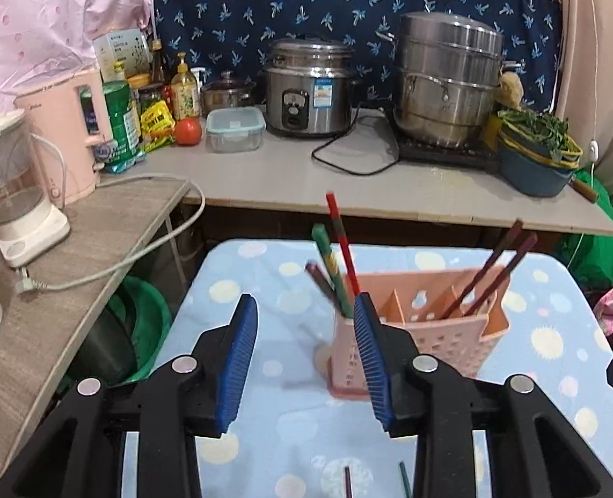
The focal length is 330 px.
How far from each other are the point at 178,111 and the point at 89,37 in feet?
1.300

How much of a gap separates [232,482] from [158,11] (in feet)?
4.310

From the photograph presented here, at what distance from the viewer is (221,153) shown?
78.2 centimetres

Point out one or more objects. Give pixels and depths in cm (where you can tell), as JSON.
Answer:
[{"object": "steel steamer pot", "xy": [449, 77], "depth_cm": 62.0}, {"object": "pink slotted utensil caddy", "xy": [416, 329]}, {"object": "grey counter", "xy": [357, 193], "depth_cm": 64.5}, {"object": "rice cooker", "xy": [309, 93], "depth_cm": 75.6}, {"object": "kettle", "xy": [14, 184]}]

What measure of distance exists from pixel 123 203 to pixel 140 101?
1.471ft

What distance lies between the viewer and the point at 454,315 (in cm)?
31.1

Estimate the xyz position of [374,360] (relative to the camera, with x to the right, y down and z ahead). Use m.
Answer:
(0.020, 0.033, 0.092)

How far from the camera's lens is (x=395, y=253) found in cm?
55.7

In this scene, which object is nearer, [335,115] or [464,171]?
[464,171]

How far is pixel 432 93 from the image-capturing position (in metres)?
0.653

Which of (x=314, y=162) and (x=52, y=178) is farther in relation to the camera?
(x=314, y=162)

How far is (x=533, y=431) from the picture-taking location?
0.051 metres

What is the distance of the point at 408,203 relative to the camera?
622 millimetres

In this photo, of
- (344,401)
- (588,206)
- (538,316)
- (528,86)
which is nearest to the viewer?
(344,401)

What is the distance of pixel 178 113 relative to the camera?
895 mm

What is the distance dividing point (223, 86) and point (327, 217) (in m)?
0.600

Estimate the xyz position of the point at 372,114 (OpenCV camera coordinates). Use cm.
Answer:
(23.3, -46.5, 106.7)

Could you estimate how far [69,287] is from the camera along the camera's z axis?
37.2 cm
